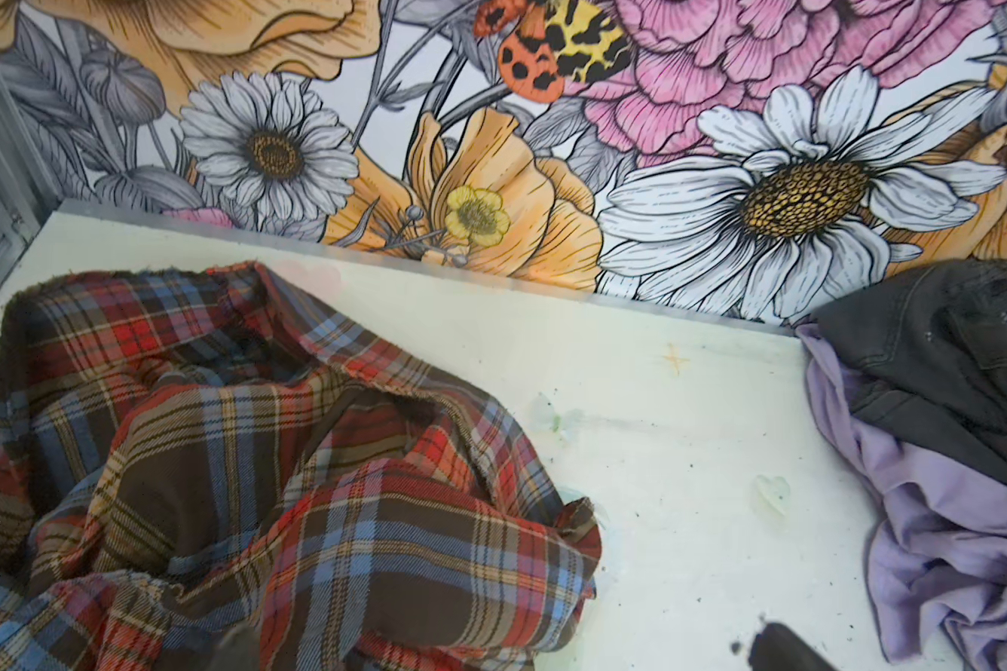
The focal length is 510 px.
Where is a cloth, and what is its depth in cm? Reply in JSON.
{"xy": [974, 568], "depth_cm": 37.1}
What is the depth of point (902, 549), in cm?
41.1
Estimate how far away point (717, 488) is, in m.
0.413
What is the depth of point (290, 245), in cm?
45.4
